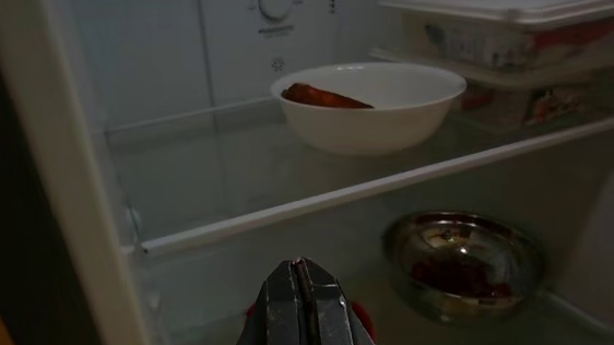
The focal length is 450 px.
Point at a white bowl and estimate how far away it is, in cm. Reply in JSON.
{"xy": [428, 85], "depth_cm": 36.2}
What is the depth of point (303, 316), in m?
0.082
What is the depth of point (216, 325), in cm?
48.0
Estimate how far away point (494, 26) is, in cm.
31.2
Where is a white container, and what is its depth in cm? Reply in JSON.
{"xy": [520, 25], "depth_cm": 29.0}
